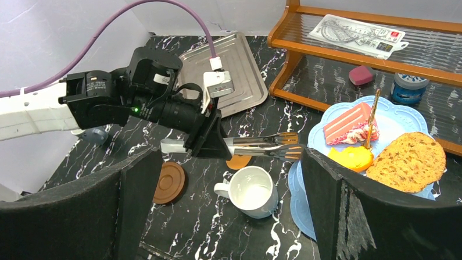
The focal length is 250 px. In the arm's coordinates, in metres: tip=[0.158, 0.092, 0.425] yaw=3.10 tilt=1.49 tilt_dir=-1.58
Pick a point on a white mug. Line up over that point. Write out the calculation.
White mug: pixel (250, 190)
Spot straight below the gripper: (304, 252)
Gap right in the picture ≈ -0.091 m
Gap up in the picture ≈ 0.117 m
Picture right, in the arm's axes = (cos(yaw), sin(yaw)) = (cos(3.10), sin(3.10)) = (-0.999, 0.042)
Picture up, in the arm's axes = (-sin(yaw), cos(yaw)) = (-0.042, -0.999)
Move = gap right · picture right + gap up · picture up = -0.091 · (-0.999, 0.042) + 0.117 · (-0.042, -0.999) = (0.086, -0.121) m
Target = tip + move = (0.158, 0.092) + (0.086, -0.121) = (0.244, -0.029) m
Length of the move = √(0.086² + (-0.121)²) = 0.148 m
Lined up to begin with (within 0.02 m)? 0.148 ≥ 0.02, so no
